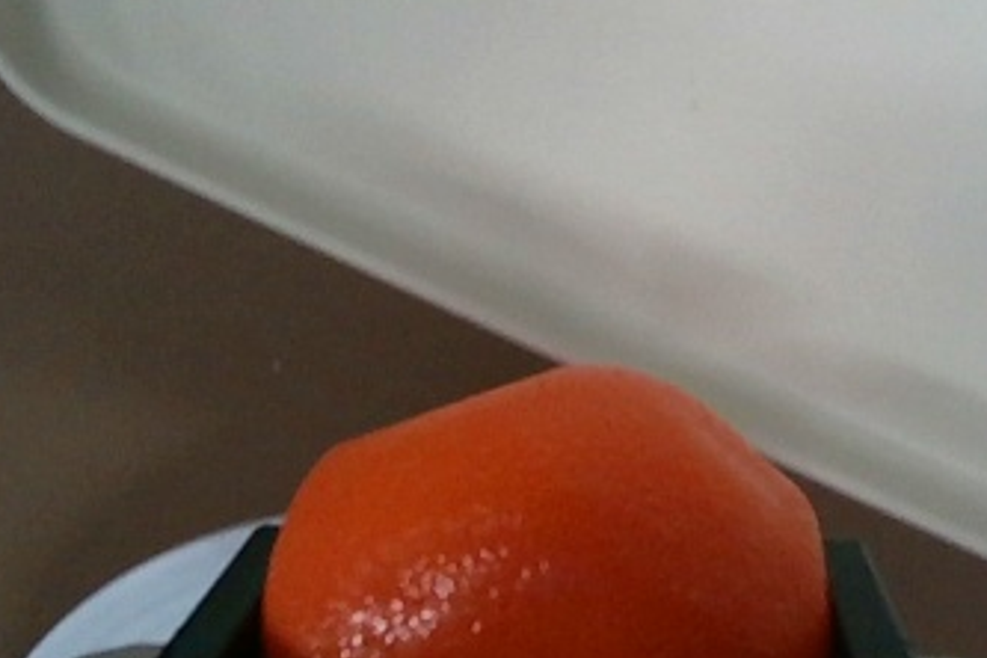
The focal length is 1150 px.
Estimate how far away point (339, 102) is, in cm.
21.3
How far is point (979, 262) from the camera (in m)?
0.204
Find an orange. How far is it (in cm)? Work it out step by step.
Location: (546, 626)
Endpoints: (265, 626), (828, 626)
Apparent size = 828 - 265 = 563 px
True size: about 6.4 cm
Distance = focal length * true size / apparent size = 1150 * 6.4 / 563 = 13.1 cm
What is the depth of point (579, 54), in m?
0.204
